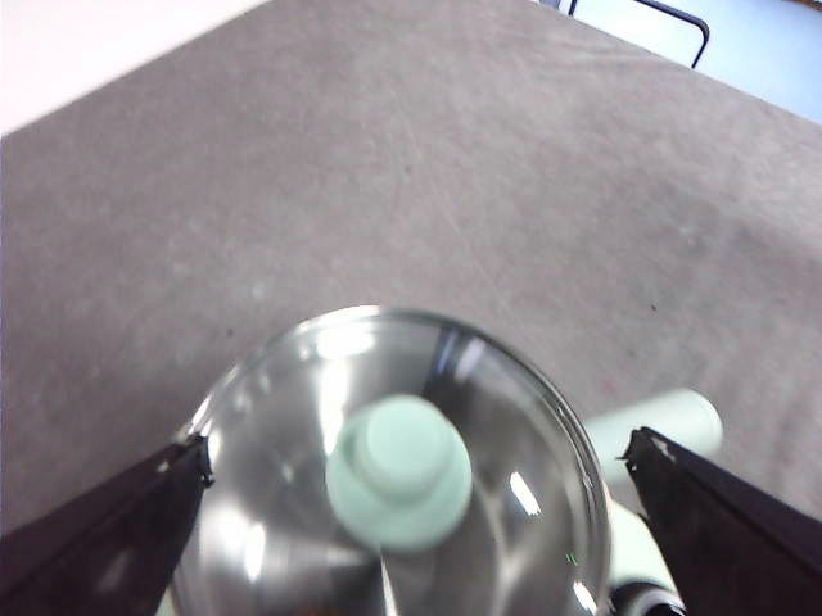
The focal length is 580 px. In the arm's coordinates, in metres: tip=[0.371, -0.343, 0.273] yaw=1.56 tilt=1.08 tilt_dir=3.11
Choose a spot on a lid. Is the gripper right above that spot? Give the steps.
Lid: at (387, 476)
Spot straight below the gripper: (411, 590)
Gap right in the image ≈ -0.009 m
Gap up in the image ≈ 0.021 m
Image right, in the arm's axes = (cos(yaw), sin(yaw)) = (cos(1.56), sin(1.56)) = (0.011, 1.000)
Image up, in the arm's axes = (-sin(yaw), cos(yaw)) = (-1.000, 0.011)
Move = gap right × image right + gap up × image up = -0.009 × (0.011, 1.000) + 0.021 × (-1.000, 0.011) = (-0.021, -0.009) m
Goal = tip + move = (0.371, -0.343) + (-0.021, -0.009) = (0.350, -0.352) m
Distance to move = √((-0.021)² + (-0.009)²) = 0.023 m
Lined up (within 0.02 m)? 0.023 ≥ 0.02, so no
